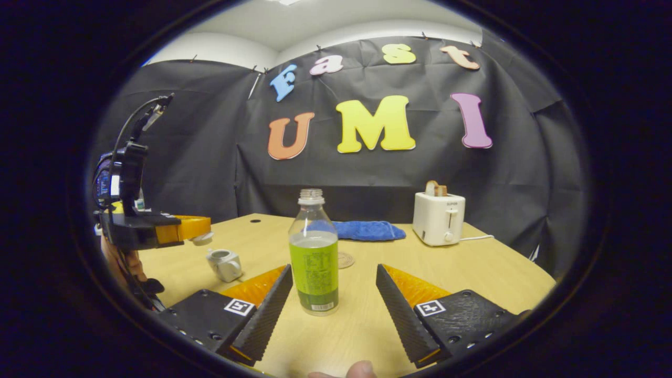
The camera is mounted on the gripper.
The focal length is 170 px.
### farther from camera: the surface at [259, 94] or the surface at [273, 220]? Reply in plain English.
The surface at [259, 94] is farther.

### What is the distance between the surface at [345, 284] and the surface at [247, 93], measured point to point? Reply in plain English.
They're about 171.2 cm apart.

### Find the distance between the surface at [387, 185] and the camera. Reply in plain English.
Roughly 68.4 cm.

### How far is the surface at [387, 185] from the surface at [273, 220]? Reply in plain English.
About 58.8 cm, straight-line.

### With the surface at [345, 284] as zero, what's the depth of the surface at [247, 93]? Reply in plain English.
Looks like 83.3 cm.

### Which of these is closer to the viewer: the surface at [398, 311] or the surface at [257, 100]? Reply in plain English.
Looks like the surface at [398, 311].

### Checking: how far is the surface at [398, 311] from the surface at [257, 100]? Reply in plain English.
roughly 156.6 cm

